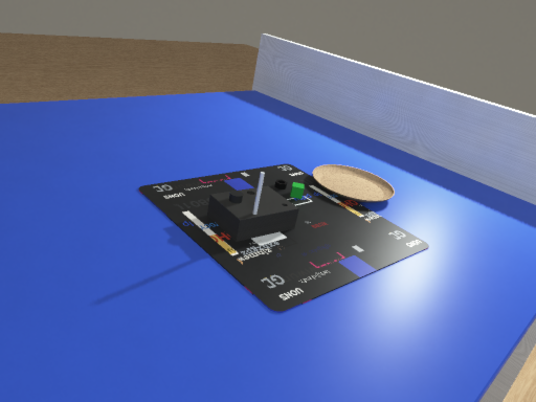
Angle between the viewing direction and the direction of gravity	64°
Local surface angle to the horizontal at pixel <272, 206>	0°
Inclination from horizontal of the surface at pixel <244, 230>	90°
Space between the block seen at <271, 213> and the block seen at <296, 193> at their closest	7 cm
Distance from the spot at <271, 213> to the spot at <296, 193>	15 cm
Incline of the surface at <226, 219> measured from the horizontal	90°
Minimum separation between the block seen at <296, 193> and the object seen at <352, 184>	4 cm
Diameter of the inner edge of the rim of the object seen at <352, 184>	15 cm
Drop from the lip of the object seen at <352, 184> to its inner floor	1 cm
